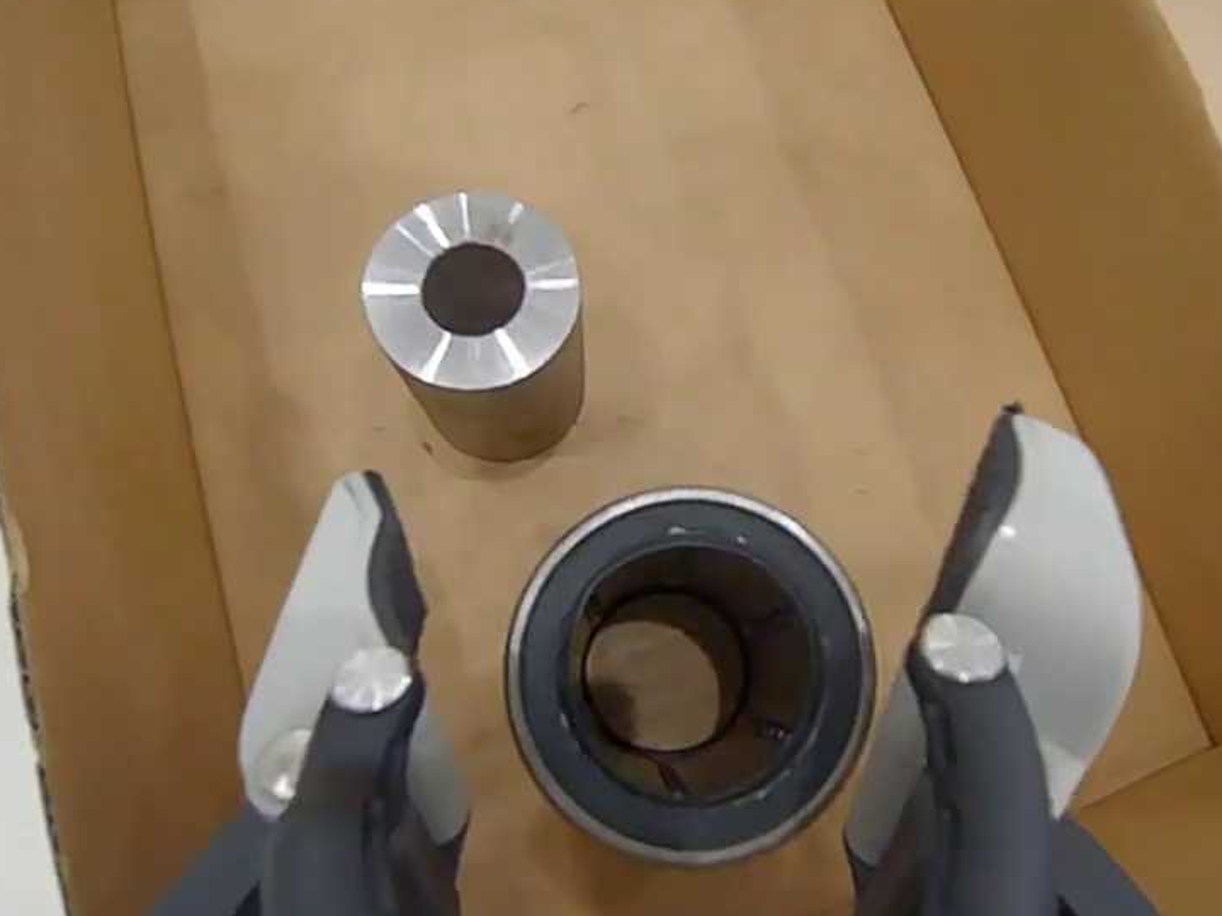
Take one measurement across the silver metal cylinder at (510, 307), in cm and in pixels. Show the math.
Actual size: about 3.5 cm
Endpoints: (405, 380), (575, 263)
Size in the image = sqrt((575 - 405)^2 + (380 - 263)^2) = 206 px
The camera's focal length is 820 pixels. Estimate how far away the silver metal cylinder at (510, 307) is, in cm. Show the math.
Depth = focal length * actual size / size in the image = 820 * 3.5 / 206 = 13.9 cm
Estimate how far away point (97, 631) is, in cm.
12.4
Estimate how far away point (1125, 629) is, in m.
0.09
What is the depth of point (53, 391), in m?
0.13
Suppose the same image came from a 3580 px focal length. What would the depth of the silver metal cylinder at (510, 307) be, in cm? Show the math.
Depth = focal length * actual size / size in the image = 3580 * 3.5 / 206 = 60.8 cm
